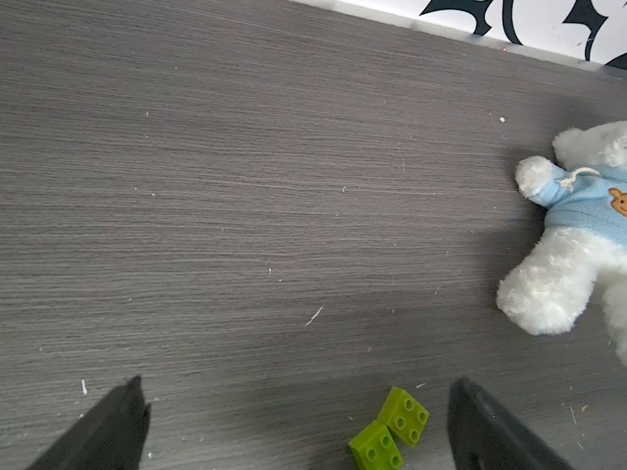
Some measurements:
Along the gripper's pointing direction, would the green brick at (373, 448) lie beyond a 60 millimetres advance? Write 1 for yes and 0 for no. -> 1
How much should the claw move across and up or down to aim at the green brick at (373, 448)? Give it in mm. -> right: 68, then down: 216
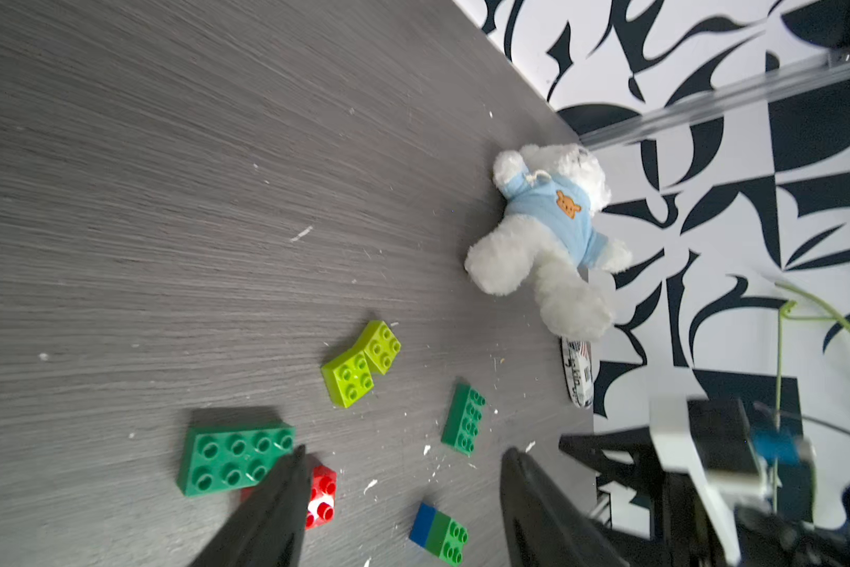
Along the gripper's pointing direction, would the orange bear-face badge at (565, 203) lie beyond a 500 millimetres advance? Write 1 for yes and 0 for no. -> 0
